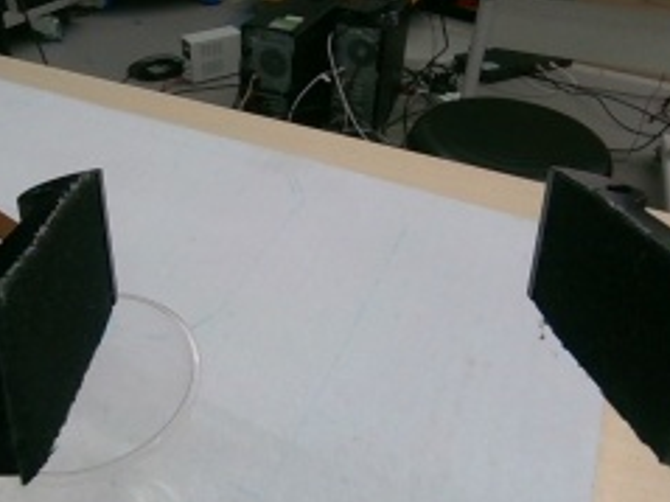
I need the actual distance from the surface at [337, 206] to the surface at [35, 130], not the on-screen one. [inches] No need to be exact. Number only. 10
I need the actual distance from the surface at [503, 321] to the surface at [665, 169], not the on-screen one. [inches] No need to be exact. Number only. 67
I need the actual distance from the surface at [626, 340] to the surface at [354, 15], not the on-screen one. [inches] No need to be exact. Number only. 73
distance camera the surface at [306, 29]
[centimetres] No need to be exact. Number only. 169
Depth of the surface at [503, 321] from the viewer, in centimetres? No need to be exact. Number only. 34
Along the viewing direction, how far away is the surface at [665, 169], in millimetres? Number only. 1798
